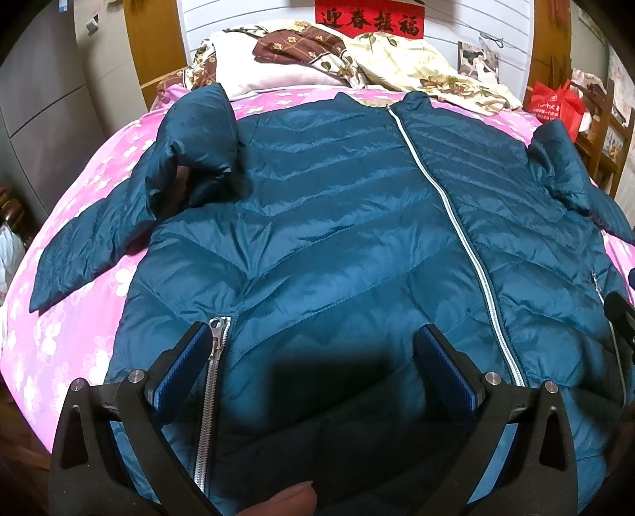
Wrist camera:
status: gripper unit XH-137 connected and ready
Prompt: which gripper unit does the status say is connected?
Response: the connected gripper unit is XH-137.

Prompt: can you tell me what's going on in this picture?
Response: a dark teal padded jacket is spread out on a bed with pink floral bedding, with two black gripper jaws reaching in from the bottom and crumpled blankets at the far end.

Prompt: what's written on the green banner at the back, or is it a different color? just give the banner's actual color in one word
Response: red

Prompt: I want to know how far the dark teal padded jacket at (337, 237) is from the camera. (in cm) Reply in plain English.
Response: From the viewpoint of this photo, the dark teal padded jacket at (337, 237) is 16.5 centimetres away.

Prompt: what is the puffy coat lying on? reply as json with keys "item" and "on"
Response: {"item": "puffy coat", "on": "pink floral bedding"}

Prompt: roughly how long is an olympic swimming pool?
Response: an olympic swimming pool is 50 meters long.

